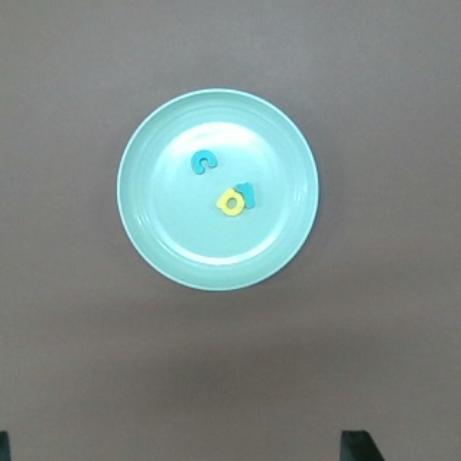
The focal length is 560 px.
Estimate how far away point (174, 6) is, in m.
0.553
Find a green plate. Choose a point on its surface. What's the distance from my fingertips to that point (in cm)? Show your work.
Where the fingertips would meet: at (177, 443), depth ≈ 16.4 cm
Green plate: at (216, 171), depth ≈ 56.1 cm
Forward = object depth − fingertip depth = 56.1 − 16.4 = 39.7 cm
Right of the fingertips ≈ 1.4 cm
Down from the fingertips ≈ -12.3 cm
Total distance = √(forward² + right² + down²) = √(39.7² + 1.4² + (-12.3)²) = 41.6 cm
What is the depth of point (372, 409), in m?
0.592
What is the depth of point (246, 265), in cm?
56.3
